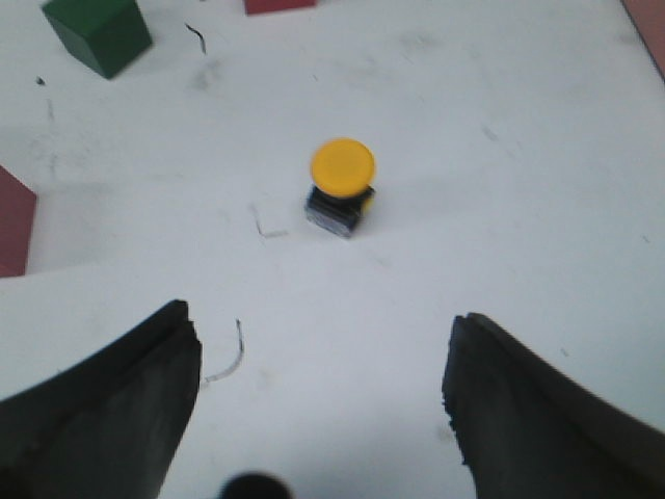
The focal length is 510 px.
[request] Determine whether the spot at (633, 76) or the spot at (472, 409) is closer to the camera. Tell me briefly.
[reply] The spot at (472, 409), I think.
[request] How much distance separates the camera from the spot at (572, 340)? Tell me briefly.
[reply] It's about 12.8 in away.
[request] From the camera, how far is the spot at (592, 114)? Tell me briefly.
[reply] 15.5 in or so.
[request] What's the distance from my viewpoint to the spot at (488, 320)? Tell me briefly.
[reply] The camera is 4.3 in from the spot at (488, 320).
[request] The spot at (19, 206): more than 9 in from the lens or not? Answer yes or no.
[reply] yes
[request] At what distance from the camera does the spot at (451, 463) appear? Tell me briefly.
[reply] Somewhere near 11.7 in.
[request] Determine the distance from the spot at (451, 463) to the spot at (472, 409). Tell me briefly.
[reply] Somewhere around 8.7 in.
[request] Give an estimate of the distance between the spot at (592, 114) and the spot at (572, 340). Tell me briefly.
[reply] That's roughly 7.0 in.
